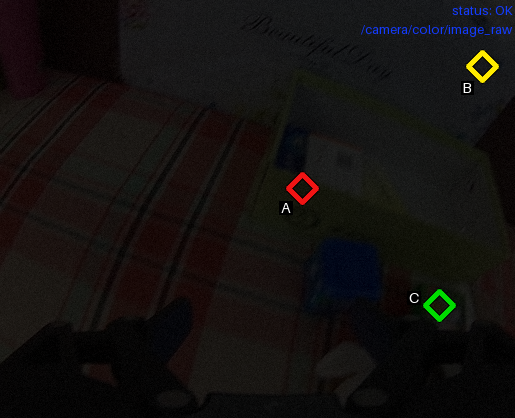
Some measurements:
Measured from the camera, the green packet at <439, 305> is 26.7 cm away.
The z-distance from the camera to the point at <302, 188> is 27.5 cm.
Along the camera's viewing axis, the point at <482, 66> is 28.5 cm out.
